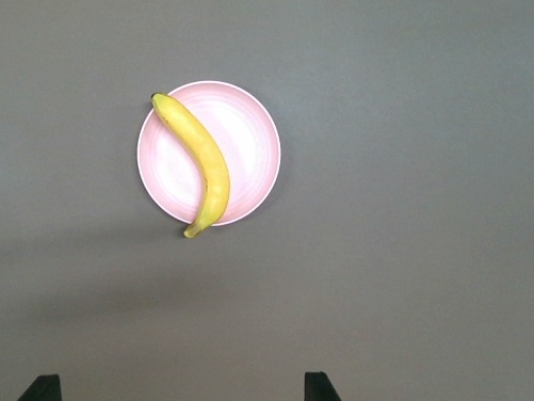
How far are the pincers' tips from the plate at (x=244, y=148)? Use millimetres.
449
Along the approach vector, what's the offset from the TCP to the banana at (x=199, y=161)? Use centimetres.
39.5
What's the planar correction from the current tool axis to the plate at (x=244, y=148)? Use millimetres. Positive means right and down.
[62, -124]
